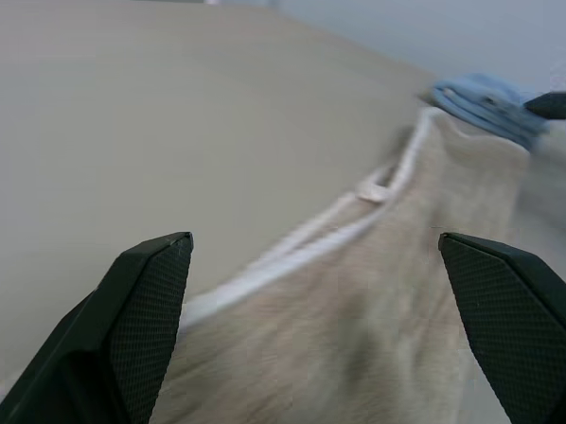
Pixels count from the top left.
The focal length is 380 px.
line length the surface at [554, 291] to the surface at [123, 312]: 76mm.
the surface at [554, 291] or the surface at [544, 147] farther away: The surface at [544, 147].
range to the surface at [161, 261]: 81mm.
the surface at [544, 147] ↔ the surface at [161, 261] distance: 554mm.
distance between the surface at [127, 417] and the surface at [148, 253]: 31mm.
range to the surface at [127, 417]: 63mm.
the surface at [123, 312] z distance from camera: 63mm.
